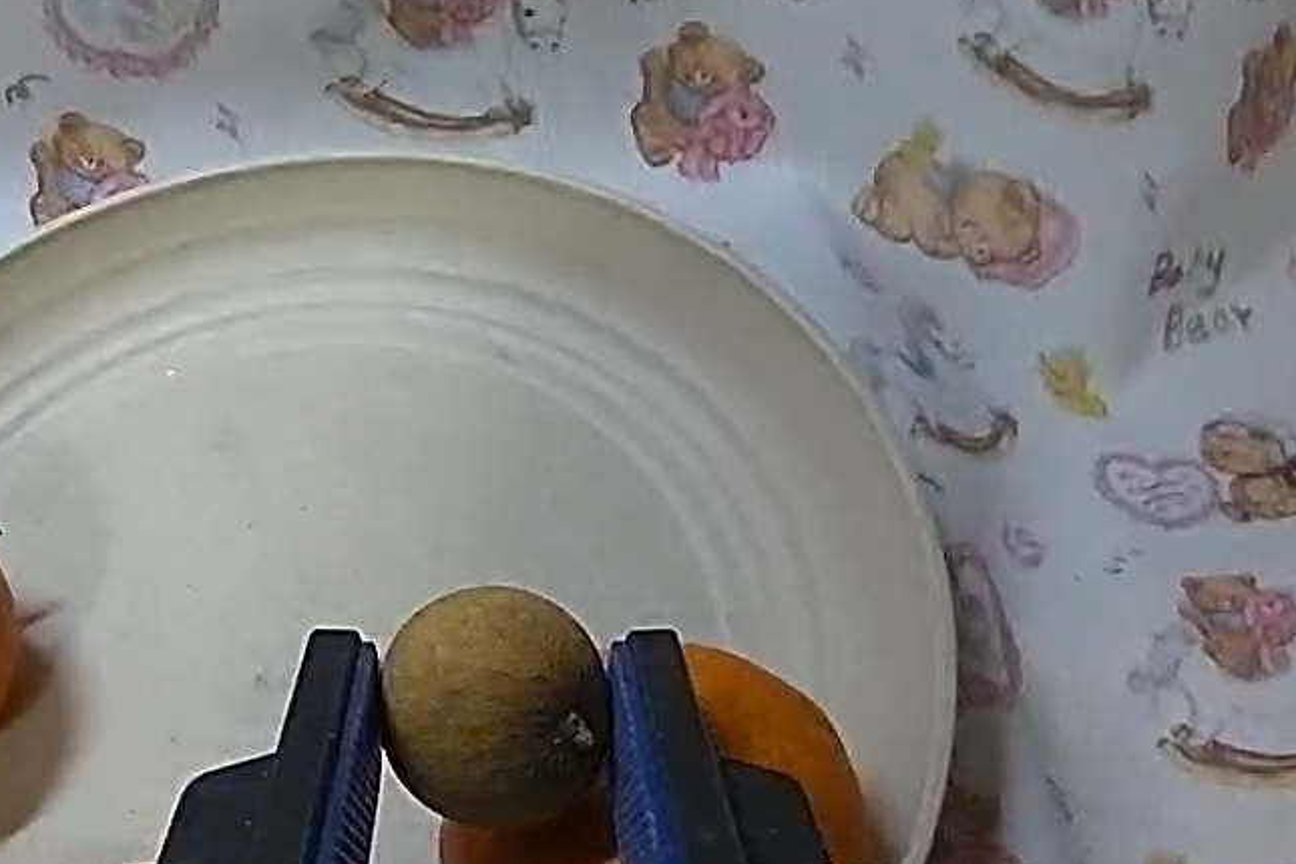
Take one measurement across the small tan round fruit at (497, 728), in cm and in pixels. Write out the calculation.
True span ≈ 2.4 cm
Edge pixels: (497, 587), (497, 826)
Span in pixels = 826 − 587 = 239 px
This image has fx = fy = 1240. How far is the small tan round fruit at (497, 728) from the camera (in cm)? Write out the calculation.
Depth = focal length × true span / span in pixels = 1240 × 2.4 / 239 = 12.5 cm
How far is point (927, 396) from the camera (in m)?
0.220
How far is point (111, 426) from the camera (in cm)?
22.0
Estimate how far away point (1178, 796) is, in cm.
16.4
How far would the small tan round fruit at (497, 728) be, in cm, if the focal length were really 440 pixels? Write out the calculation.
Depth = focal length × true span / span in pixels = 440 × 2.4 / 239 = 4.4 cm
